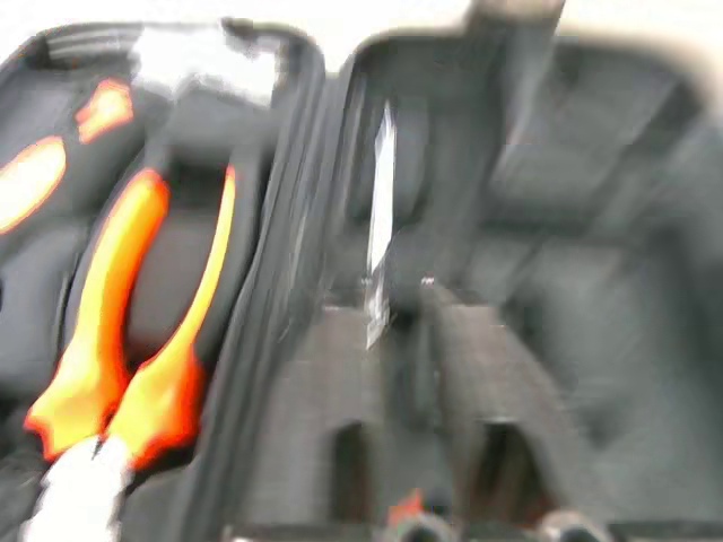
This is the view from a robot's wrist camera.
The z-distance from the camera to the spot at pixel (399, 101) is 18 cm.
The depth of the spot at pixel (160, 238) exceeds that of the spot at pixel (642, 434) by 3 cm.
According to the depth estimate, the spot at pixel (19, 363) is 12 cm from the camera.
